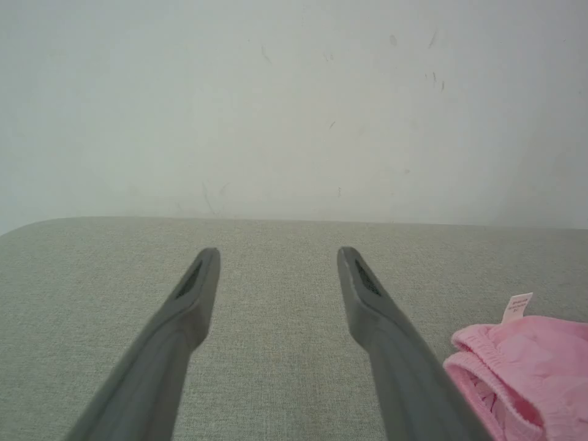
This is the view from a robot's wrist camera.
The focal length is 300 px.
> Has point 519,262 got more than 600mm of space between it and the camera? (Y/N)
N.
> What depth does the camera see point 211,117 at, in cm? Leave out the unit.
52
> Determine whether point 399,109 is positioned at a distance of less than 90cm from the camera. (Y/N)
Y.
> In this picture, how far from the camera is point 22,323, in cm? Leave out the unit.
26
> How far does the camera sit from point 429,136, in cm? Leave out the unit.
54
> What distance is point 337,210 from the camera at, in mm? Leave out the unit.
620
